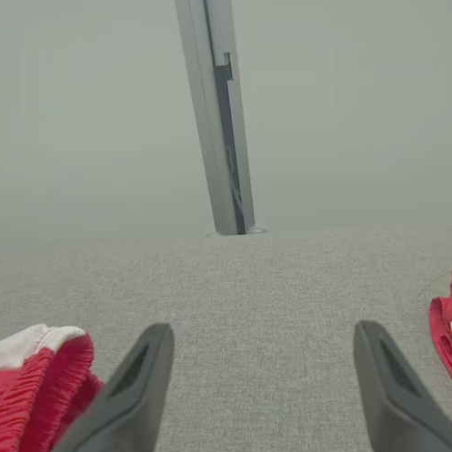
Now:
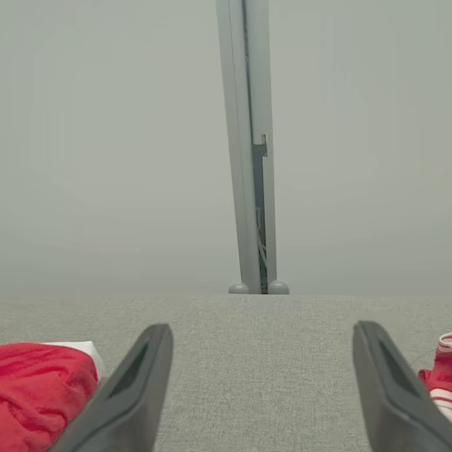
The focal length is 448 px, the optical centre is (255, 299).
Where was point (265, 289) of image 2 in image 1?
[241, 234]
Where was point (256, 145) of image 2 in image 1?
[218, 68]
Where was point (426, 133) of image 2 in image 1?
[413, 39]
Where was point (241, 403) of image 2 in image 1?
[211, 356]
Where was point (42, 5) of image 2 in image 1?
out of view
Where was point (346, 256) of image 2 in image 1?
[331, 192]
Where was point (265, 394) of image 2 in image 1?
[241, 343]
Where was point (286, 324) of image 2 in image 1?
[264, 261]
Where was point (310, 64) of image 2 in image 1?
out of view
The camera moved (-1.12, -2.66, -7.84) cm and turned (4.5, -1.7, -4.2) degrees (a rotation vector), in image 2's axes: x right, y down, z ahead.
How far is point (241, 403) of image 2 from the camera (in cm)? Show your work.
Match in image 1: (211, 356)
Lens distortion: small
With the camera's turn undone = (211, 356) rotated by (-4.5, 1.7, 4.2) degrees = (219, 389)
Disparity in x = 219 - 241 = -22 px
Pixels from centre = 219 - 255 = -36 px
Depth = (focal length * move right - pixels from centre * move ahead) / disparity = (448 * (-1.12) - (-36) * (-7.84)) / (-22) = (-501.76 - 282.24) / (-22) = -784 / (-22) = 35.6 cm
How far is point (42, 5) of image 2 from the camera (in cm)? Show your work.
Match in image 1: out of view, so can't triangulate
Estimated depth: about 66.7 cm
